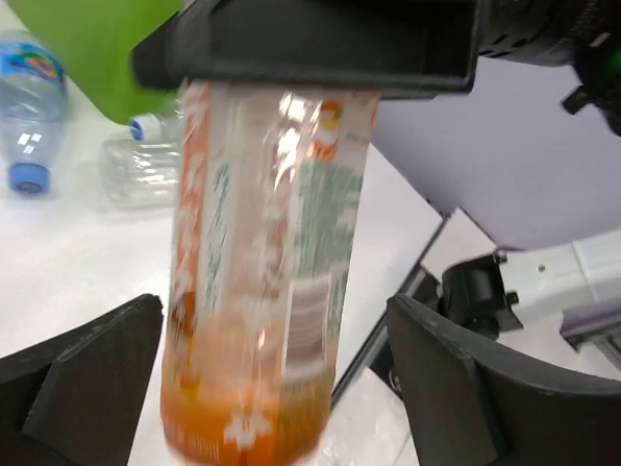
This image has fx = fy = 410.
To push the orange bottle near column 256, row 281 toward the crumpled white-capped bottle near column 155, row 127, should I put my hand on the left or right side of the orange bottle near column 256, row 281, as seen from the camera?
Right.
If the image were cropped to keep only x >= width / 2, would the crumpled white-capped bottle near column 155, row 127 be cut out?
Yes.
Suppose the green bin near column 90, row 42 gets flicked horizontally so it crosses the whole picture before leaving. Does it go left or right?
Right.
